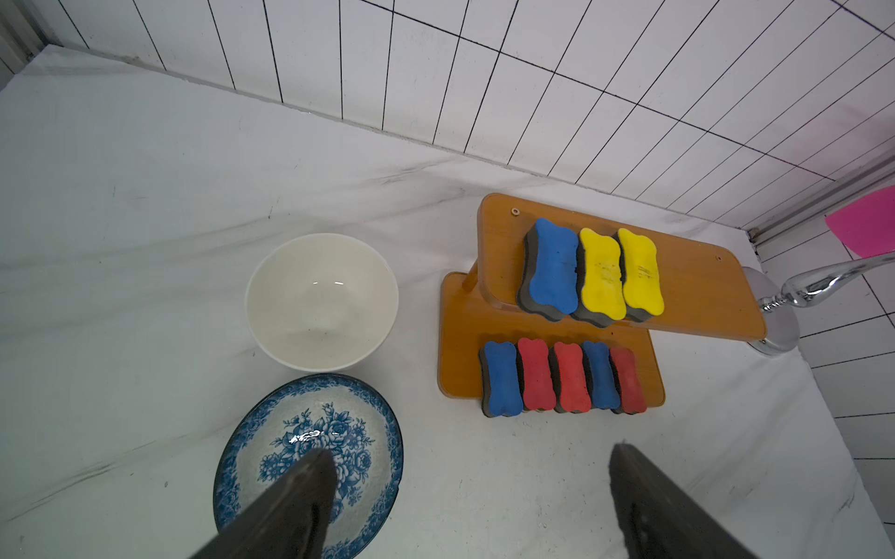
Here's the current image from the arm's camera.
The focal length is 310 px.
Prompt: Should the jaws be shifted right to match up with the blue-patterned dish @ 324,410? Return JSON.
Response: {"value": false}

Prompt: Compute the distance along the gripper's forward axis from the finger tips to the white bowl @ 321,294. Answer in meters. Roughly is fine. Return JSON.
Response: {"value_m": 0.21}

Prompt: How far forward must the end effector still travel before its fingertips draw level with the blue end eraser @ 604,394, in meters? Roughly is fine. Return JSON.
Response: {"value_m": 0.19}

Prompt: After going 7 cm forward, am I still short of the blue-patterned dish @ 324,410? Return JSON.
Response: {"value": true}

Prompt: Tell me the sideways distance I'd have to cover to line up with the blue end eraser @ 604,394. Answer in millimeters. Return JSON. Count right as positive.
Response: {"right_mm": 153}

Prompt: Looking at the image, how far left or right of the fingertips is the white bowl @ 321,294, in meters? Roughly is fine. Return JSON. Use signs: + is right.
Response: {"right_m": -0.14}

